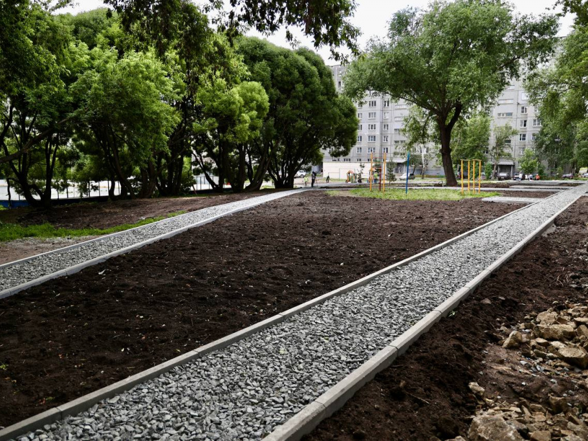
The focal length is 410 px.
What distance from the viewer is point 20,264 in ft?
23.0

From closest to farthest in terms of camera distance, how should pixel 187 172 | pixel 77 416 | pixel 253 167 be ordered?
1. pixel 77 416
2. pixel 187 172
3. pixel 253 167

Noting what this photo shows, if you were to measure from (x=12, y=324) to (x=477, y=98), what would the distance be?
960 inches

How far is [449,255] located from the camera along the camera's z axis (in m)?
7.34

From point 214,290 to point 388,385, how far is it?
2953 millimetres

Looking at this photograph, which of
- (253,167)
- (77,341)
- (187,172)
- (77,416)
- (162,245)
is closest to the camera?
(77,416)

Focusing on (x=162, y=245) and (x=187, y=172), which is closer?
(x=162, y=245)

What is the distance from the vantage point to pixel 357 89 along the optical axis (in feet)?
87.8

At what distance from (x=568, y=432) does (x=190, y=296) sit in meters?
4.18

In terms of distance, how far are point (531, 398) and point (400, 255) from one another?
13.7 ft

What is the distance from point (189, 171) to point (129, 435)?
84.4 ft

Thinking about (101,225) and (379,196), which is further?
(379,196)

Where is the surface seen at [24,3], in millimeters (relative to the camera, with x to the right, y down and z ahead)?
(-5995, -4833, 8846)

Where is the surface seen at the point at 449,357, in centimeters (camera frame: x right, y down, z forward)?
(146, 129, 384)

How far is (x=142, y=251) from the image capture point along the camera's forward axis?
25.2 ft

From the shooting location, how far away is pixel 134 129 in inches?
570

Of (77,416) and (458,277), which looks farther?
(458,277)

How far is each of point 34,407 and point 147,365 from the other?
2.95 feet

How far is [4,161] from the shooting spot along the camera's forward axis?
13339mm

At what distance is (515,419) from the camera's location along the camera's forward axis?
311 centimetres

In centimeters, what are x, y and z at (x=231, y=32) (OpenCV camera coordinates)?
(-135, -403, 866)

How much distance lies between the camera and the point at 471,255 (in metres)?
7.35

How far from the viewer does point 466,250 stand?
770 centimetres
